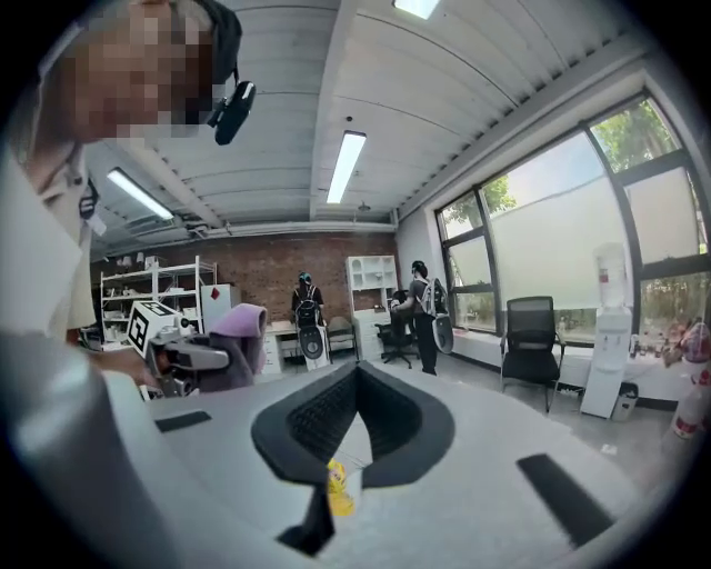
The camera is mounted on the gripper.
How far back from the lens is point 280,227? [m] Tell me briefly.
=> 2.9 meters from the camera.
I'm wondering how far point 471,175 is from point 210,216. [m] Tell me briefly.
=> My estimate is 4.4 meters.
Measure how much further back point 296,175 is relative to point 248,159. [m] Tell me briefly.
=> That's about 0.5 meters.
distance camera point 402,172
[m] Tell me briefly.
=> Roughly 2.3 meters.
How far is point 210,216 from where the picture was taken? [m] Tell me briefly.
=> It's roughly 2.4 meters from the lens.
What is the distance between the camera and point 471,175? [m] Tell me briefly.
=> Roughly 1.8 meters from the viewpoint.
Compute the depth of point 398,225 in camera coordinates. [m] Tell me briefly.
=> Estimated at 3.6 meters.
